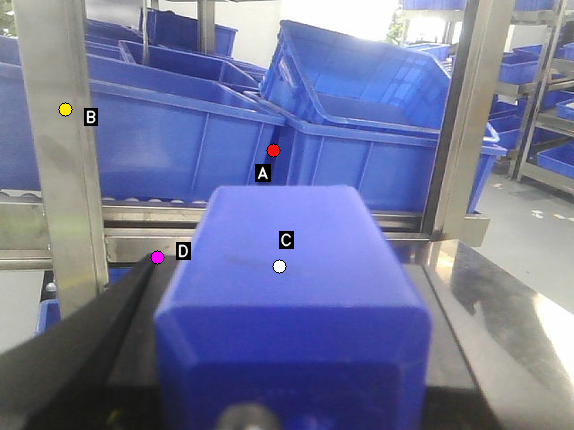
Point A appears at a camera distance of 79.5cm.
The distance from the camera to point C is 7.8cm.
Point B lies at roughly 49.8cm from the camera.
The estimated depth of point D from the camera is 11.5cm.
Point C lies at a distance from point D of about 4.8cm.
